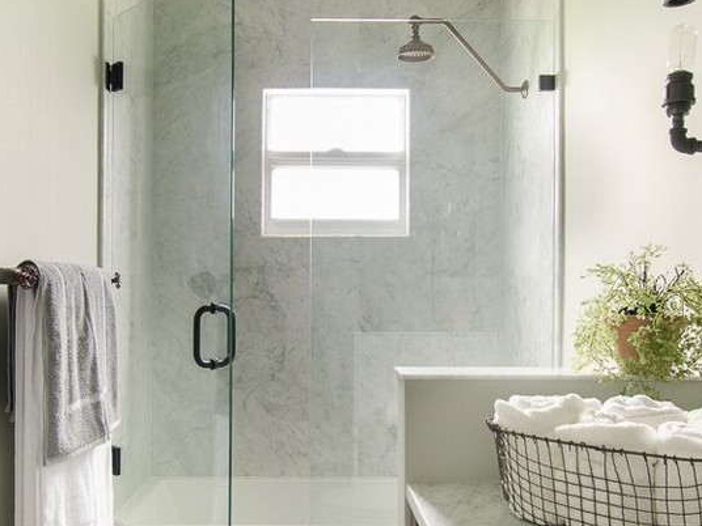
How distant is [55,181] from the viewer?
7.03 feet

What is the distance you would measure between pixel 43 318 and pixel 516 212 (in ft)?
4.85

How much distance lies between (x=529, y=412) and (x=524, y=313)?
1.40 meters

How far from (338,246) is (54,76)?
949 millimetres

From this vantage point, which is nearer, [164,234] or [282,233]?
[164,234]

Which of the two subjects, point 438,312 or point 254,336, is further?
point 254,336

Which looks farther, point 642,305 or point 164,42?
point 164,42

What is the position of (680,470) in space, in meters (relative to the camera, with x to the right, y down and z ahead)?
(0.41, 0.26, 0.90)

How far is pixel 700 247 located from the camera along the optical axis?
1464 mm

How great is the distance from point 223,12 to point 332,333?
1.02 metres

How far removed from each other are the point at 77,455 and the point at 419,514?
0.95m

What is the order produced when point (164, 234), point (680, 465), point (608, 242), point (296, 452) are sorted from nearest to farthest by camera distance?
point (680, 465) < point (608, 242) < point (164, 234) < point (296, 452)

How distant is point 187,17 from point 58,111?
465mm

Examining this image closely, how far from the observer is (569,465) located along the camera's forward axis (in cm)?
99

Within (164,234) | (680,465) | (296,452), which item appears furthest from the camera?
(296,452)

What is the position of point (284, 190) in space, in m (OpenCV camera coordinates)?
(-0.26, -0.28, 3.06)

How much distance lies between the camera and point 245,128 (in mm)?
3268

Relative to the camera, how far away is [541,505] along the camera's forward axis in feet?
3.38

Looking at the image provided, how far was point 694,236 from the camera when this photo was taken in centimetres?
149

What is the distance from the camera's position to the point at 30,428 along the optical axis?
164 cm

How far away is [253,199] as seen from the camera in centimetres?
325

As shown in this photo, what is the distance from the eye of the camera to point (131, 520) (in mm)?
2305

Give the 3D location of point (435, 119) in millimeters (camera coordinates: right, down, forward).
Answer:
(282, -467, 2506)
